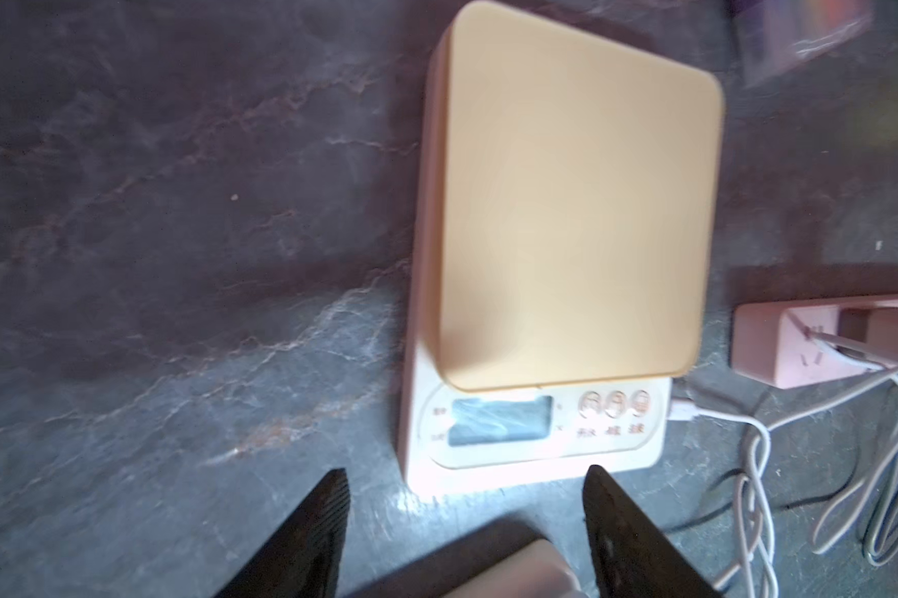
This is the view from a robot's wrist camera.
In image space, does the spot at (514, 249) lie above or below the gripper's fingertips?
Above.
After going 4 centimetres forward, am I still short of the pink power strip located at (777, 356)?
Yes.
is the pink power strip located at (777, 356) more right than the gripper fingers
Yes.
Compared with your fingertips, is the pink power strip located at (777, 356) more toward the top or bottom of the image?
Top.
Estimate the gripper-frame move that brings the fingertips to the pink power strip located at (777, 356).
Right: 17.5 centimetres, down: 3.1 centimetres, forward: 9.4 centimetres.
